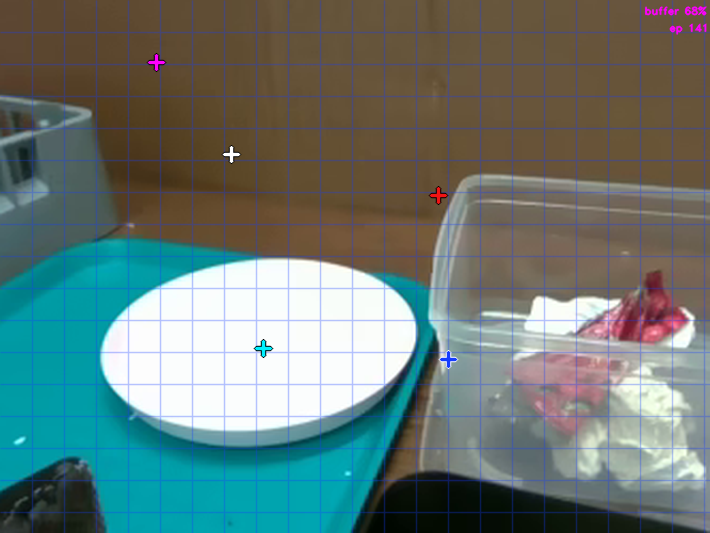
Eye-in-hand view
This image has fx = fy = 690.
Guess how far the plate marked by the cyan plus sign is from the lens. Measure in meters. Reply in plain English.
The plate marked by the cyan plus sign sits about 0.44 m away.
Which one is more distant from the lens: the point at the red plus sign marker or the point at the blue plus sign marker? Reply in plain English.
The point at the red plus sign marker, it's more distant.
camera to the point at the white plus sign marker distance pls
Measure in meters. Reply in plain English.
Maybe 0.69 m.
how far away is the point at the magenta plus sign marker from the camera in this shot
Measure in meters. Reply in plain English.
0.67 m or so.
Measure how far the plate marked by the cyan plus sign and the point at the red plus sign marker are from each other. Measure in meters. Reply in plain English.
Best guess: 0.26 m.
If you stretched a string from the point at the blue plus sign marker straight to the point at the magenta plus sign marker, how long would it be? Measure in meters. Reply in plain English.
It's about 0.49 m.
